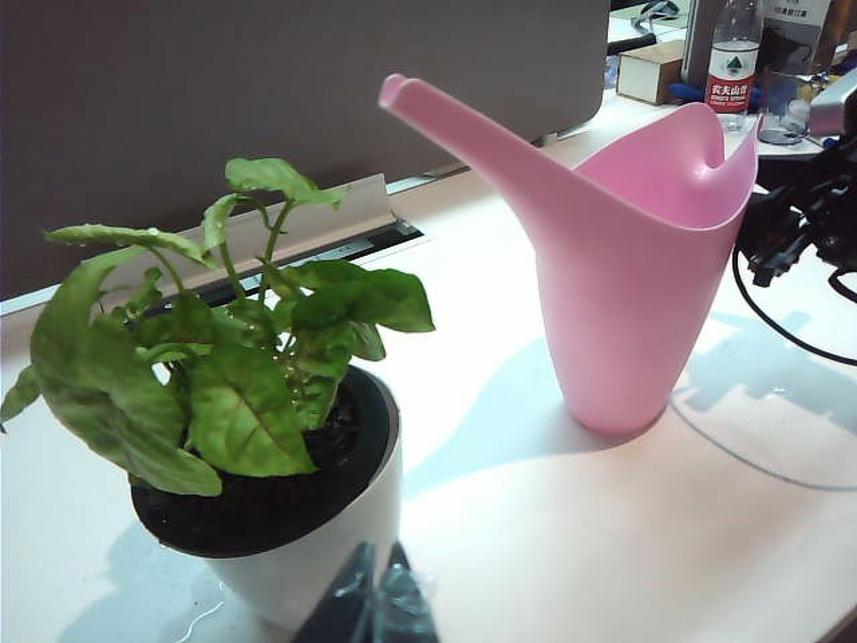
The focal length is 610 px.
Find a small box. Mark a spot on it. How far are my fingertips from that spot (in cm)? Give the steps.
Where the fingertips would meet: pixel (380, 566), depth ≈ 9.5 cm
Small box: pixel (650, 67), depth ≈ 108.1 cm
Ahead = object depth - fingertip depth = 108.1 - 9.5 = 98.6 cm
Right of the fingertips ≈ 38.1 cm
Down from the fingertips ≈ -49.0 cm
Total distance = √(ahead² + right² + down²) = √(98.6² + 38.1² + (-49.0)²) = 116.5 cm
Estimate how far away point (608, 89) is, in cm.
121.8
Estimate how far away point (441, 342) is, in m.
0.59
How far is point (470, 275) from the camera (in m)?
0.69
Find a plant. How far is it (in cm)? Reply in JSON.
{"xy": [189, 391], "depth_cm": 24.1}
